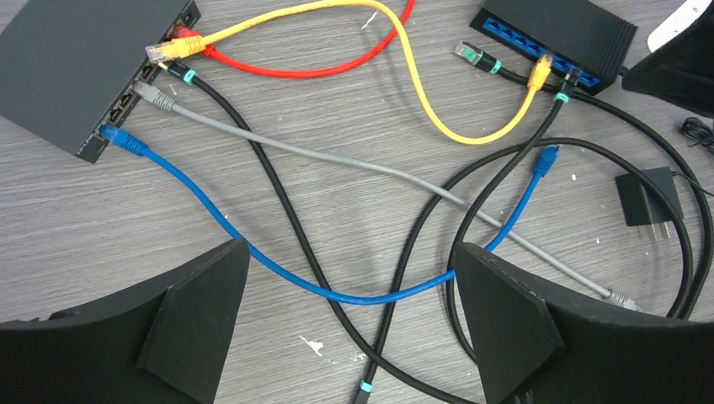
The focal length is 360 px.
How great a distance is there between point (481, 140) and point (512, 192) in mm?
56

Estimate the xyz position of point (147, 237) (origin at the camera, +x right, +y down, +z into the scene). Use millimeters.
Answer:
(-168, 28, 291)

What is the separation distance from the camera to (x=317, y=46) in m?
0.329

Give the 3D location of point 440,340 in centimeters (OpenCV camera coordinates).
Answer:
(7.0, 11.5, 30.4)

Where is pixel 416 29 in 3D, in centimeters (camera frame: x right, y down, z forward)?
(5.6, -16.4, 34.3)

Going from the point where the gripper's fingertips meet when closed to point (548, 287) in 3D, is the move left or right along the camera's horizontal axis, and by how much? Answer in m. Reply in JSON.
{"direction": "right", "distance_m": 0.052}

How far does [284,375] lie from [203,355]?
204 millimetres

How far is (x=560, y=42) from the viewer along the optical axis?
326 mm

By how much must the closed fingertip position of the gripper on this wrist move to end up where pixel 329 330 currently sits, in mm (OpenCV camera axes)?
(-19, 85, 146)

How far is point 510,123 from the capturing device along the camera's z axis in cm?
32.5

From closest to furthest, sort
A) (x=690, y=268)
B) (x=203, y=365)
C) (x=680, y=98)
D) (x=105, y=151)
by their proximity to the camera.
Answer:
(x=203, y=365) < (x=680, y=98) < (x=105, y=151) < (x=690, y=268)

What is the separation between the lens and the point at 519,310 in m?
0.091

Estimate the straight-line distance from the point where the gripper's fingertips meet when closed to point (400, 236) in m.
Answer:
0.169

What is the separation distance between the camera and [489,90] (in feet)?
1.121

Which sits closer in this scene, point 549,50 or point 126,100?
point 126,100

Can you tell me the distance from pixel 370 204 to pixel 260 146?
0.343ft

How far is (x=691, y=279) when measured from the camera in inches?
12.78

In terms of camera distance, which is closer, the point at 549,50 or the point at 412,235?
the point at 412,235

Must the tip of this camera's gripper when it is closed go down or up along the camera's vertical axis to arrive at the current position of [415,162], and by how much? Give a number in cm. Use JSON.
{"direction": "up", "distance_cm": 5.4}

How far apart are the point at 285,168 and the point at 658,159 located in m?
0.356

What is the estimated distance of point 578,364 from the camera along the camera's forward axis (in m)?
0.067

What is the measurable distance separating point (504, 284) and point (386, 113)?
0.822ft

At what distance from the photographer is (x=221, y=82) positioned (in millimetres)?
315

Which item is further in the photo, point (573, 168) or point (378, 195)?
point (573, 168)

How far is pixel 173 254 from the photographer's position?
0.291 m

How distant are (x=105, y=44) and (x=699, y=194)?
539 mm

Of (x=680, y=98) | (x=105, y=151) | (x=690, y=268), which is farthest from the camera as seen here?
(x=690, y=268)
